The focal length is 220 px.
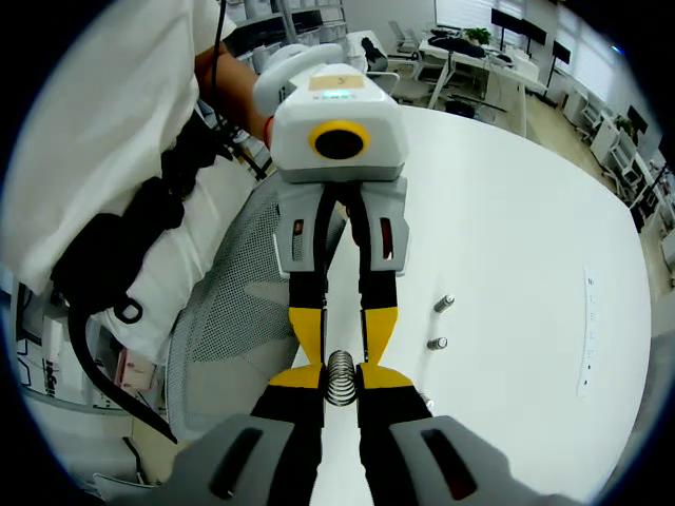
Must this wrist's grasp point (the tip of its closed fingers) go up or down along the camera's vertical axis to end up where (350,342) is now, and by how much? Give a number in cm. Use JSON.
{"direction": "down", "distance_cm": 6.3}

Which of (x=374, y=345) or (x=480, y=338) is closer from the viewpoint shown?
(x=374, y=345)

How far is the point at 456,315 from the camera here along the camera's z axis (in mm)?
316

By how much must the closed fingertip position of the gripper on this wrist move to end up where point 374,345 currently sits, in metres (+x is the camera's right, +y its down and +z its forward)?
(0.017, -0.009, 0.007)

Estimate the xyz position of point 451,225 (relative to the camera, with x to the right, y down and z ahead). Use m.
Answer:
(0.210, -0.069, 0.384)

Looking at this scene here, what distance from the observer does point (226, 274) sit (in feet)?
0.950

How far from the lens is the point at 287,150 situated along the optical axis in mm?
102

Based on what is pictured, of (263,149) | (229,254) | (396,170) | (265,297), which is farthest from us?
(263,149)

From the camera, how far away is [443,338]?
0.830ft

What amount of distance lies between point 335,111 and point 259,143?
1.823m

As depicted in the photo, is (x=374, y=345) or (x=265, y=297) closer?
(x=374, y=345)

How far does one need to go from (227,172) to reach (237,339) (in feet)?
0.780

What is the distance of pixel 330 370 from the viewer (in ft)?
0.364

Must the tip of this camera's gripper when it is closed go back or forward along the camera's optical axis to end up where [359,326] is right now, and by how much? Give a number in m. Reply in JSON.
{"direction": "forward", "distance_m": 0.211}

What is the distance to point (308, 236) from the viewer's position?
0.139 meters

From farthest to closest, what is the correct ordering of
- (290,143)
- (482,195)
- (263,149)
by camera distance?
(263,149) → (482,195) → (290,143)

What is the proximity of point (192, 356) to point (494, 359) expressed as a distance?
0.448 meters

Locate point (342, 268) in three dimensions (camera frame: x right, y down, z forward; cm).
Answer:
(0.1, 1.2, 38.2)

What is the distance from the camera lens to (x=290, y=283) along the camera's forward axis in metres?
0.138

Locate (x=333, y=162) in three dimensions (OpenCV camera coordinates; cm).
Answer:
(-0.4, -5.5, 11.5)

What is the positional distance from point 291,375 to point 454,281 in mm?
327

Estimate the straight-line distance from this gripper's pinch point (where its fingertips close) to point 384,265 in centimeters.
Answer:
6.5

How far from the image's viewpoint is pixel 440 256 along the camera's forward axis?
14.25 inches

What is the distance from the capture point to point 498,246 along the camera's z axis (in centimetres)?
34.9

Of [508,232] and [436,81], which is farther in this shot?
[436,81]

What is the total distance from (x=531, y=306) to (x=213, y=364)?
529 millimetres

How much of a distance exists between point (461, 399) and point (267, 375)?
312mm
